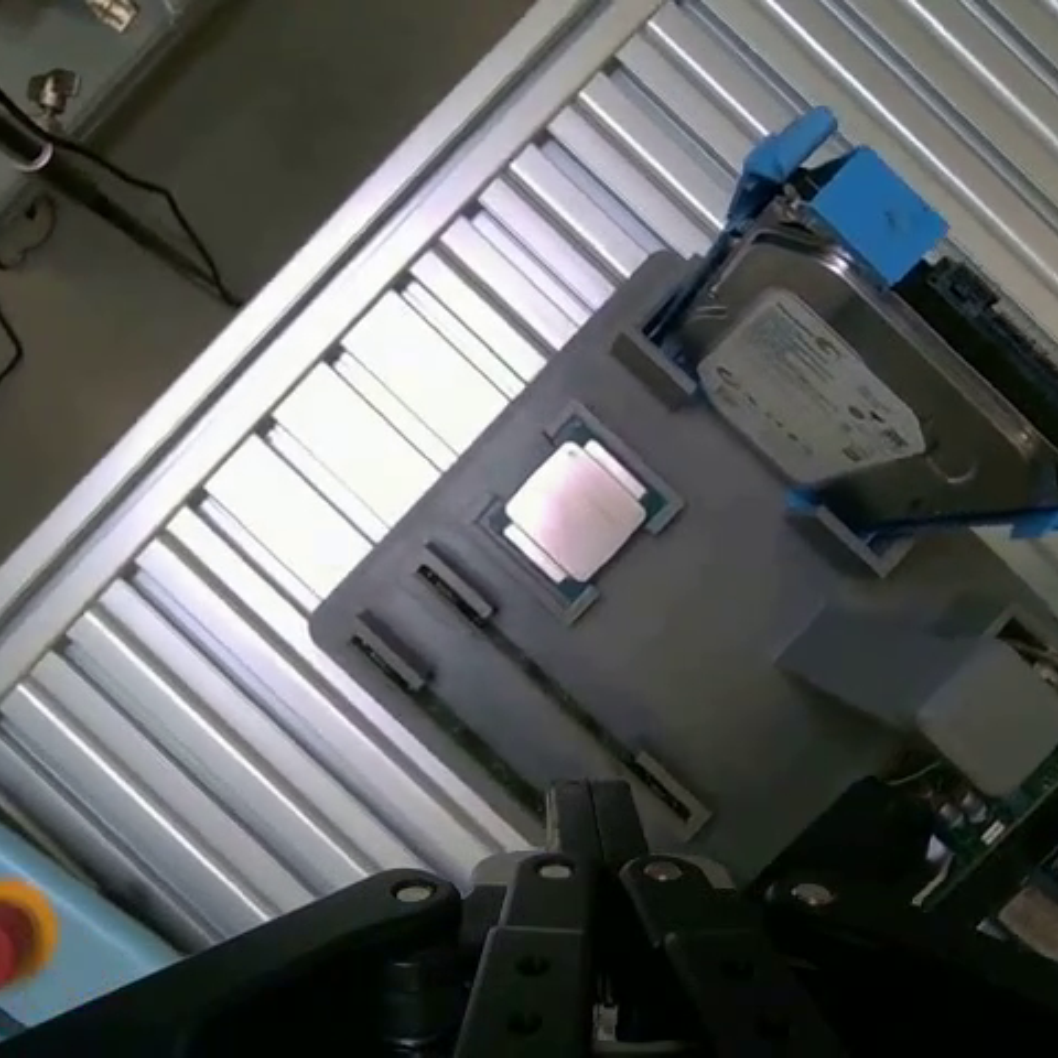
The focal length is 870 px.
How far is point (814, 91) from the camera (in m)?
0.35
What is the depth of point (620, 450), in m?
0.33
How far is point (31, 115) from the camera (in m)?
0.42
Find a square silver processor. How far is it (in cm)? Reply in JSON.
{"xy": [576, 512], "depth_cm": 32.5}
